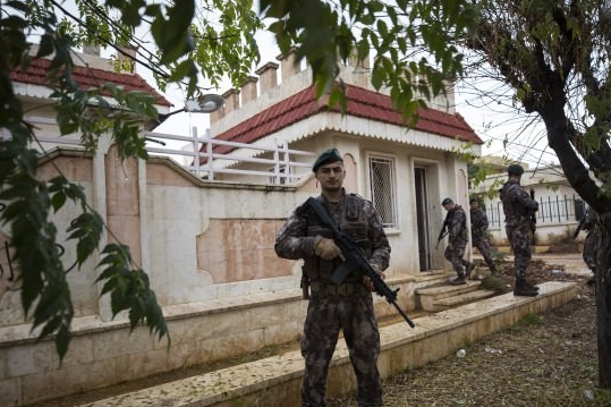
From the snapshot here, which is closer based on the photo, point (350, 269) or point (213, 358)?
point (350, 269)

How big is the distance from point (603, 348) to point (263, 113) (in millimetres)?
7228

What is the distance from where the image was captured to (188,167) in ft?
18.3

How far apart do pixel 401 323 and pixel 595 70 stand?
378 cm

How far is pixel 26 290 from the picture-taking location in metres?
0.84

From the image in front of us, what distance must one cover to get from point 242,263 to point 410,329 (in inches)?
99.4

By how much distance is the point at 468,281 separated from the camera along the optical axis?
28.3ft

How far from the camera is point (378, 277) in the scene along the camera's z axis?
2913mm

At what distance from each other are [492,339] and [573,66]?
12.6 ft

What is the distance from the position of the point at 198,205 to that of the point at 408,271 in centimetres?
503

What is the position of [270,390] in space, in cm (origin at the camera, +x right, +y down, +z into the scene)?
(-30, 161, 326)

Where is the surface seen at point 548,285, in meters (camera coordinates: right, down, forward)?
(4.92, 1.67, 7.95)

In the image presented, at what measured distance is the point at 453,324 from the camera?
16.6 feet

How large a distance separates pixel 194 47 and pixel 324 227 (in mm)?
2121

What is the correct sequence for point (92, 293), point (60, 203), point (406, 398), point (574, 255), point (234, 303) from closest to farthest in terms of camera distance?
point (60, 203), point (406, 398), point (92, 293), point (234, 303), point (574, 255)

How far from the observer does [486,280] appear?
8.28 metres

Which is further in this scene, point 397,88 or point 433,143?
point 433,143

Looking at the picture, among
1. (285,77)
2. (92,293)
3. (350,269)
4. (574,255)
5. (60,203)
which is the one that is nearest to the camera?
(60,203)

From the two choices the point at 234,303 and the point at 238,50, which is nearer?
the point at 238,50

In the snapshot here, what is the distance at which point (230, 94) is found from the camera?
10756 mm

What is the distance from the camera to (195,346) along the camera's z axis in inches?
189

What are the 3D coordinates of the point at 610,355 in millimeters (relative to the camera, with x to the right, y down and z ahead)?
(2621, 1312, 3328)

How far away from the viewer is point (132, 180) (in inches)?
189
